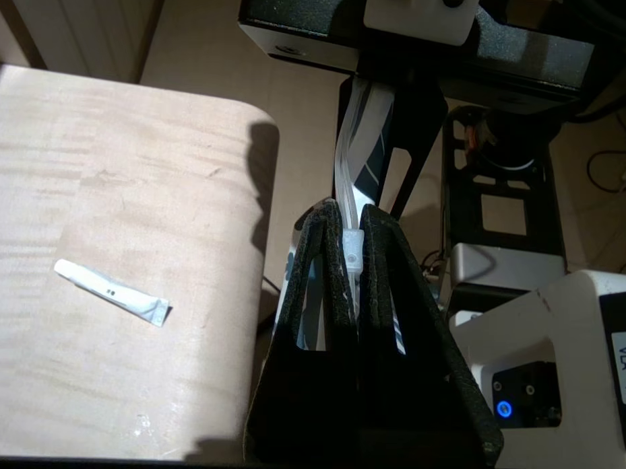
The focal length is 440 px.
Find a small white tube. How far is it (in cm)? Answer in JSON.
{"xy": [147, 306], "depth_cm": 26.6}
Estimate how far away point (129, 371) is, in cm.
26.0
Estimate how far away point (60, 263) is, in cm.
27.0
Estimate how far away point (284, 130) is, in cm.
123.6
